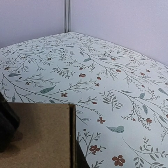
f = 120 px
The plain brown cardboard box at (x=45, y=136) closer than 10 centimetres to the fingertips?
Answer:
Yes
